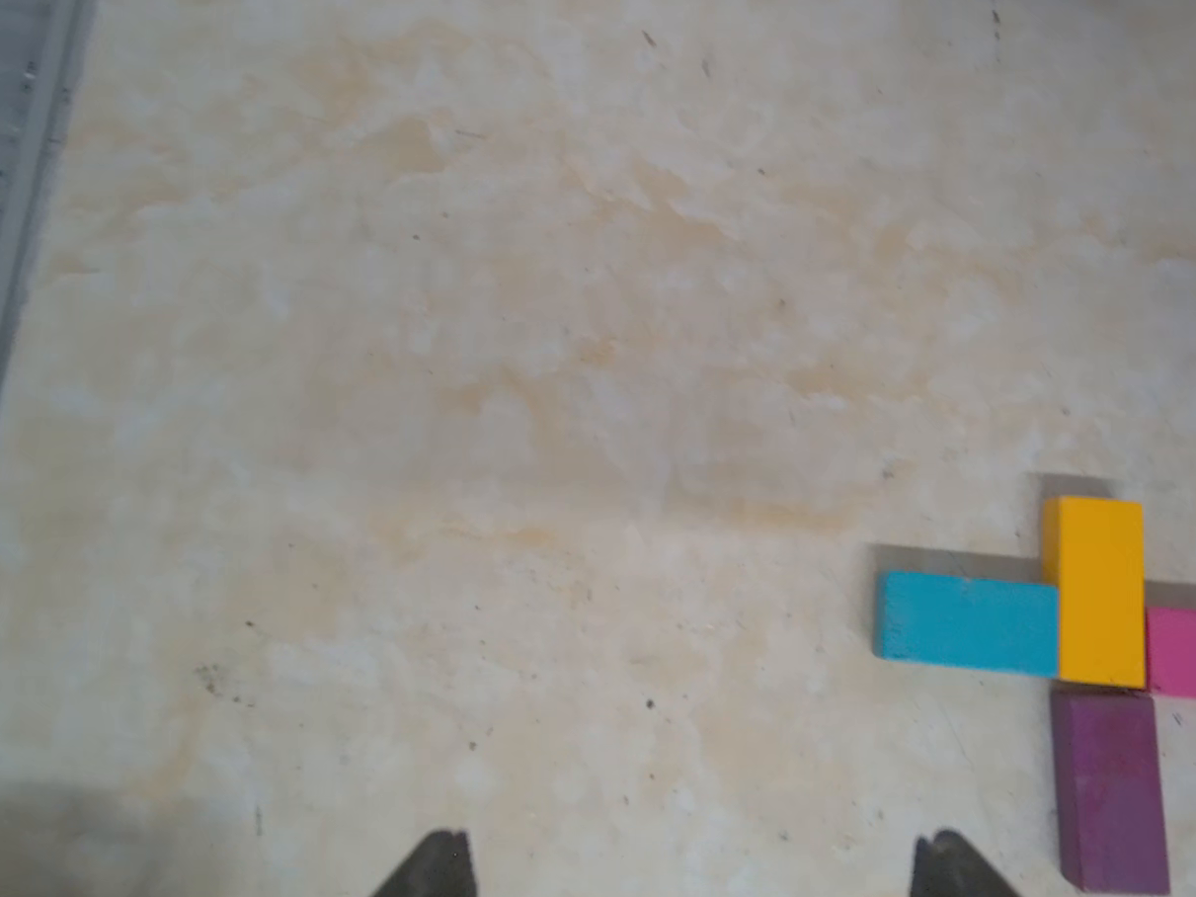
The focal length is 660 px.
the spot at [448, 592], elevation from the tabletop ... 0.0 cm
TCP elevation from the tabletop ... 15.0 cm
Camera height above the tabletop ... 25.2 cm
